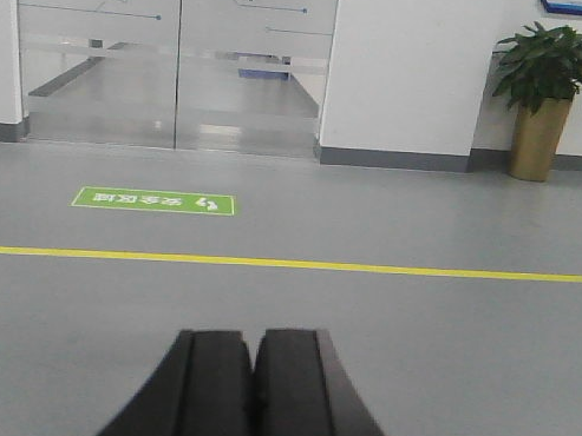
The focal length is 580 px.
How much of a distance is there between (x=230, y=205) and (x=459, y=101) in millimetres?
1711

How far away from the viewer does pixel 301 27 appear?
3.40 meters

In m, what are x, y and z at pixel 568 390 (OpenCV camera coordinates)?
(0.787, 0.492, 1.739)

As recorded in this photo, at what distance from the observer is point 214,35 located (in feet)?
11.04

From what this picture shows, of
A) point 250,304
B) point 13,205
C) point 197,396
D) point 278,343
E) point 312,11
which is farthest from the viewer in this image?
point 312,11

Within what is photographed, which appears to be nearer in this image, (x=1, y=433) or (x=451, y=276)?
(x=1, y=433)

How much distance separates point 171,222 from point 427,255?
3.652 ft

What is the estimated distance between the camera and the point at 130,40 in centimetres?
331.9

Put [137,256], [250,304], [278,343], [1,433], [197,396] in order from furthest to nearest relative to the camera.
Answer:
[137,256]
[250,304]
[1,433]
[278,343]
[197,396]

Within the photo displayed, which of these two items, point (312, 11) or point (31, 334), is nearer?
point (31, 334)

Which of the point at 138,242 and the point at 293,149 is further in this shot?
the point at 293,149

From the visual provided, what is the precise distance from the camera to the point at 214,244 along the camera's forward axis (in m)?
2.37

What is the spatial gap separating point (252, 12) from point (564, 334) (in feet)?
7.72

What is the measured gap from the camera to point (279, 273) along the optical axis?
2.19 meters

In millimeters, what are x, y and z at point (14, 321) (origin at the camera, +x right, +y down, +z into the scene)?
(-834, 314, 1706)

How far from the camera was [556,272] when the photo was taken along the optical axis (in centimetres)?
250.3

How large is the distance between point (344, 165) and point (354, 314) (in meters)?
1.82

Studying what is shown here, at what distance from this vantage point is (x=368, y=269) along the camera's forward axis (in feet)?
7.63

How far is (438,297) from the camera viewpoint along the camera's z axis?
85.73 inches

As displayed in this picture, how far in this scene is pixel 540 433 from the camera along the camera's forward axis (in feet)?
5.11

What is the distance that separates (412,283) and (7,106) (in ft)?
8.32

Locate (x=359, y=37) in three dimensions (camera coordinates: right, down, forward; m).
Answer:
(0.407, -1.075, 3.444)

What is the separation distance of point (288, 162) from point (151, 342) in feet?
6.75
